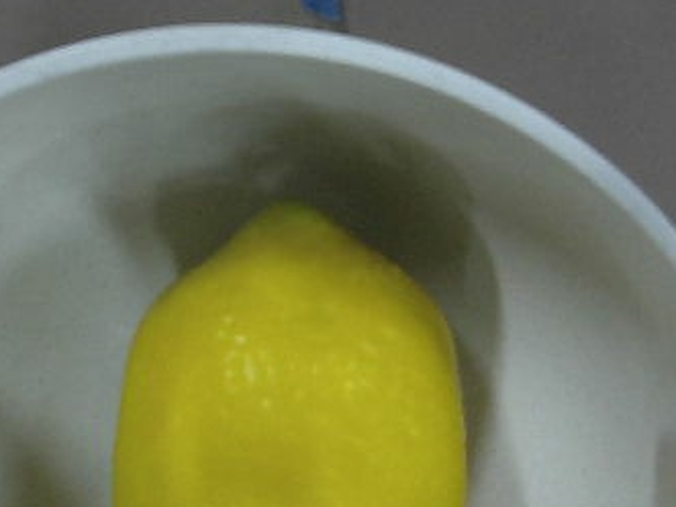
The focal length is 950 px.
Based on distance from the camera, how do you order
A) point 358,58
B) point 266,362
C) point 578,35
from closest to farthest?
point 358,58 < point 266,362 < point 578,35

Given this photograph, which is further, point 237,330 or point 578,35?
point 578,35

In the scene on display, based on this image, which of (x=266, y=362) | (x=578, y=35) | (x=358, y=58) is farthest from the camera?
(x=578, y=35)

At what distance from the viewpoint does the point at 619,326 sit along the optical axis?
156 millimetres

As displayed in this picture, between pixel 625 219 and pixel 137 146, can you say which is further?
pixel 137 146

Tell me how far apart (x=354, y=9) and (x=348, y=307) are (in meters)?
0.070

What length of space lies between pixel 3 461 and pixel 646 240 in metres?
0.127

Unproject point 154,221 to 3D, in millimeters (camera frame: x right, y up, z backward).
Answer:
(-36, 6, -186)

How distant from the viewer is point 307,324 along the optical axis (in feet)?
0.467

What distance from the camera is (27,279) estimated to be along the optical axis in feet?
0.588

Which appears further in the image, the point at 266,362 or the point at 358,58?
the point at 266,362

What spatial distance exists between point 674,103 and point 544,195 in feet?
0.213

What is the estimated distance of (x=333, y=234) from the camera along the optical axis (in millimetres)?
158

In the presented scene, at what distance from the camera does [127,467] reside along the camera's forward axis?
148mm

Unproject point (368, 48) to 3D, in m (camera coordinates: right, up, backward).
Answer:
(0.004, 0.025, -0.114)

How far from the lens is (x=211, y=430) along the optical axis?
140 millimetres

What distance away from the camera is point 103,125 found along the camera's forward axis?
6.08 inches

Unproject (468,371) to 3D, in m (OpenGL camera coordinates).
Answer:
(0.026, -0.023, -0.192)

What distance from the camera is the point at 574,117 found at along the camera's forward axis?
19.2 cm

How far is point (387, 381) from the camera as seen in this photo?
5.59 inches

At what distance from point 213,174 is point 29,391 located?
57 mm

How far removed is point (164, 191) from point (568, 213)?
78 millimetres
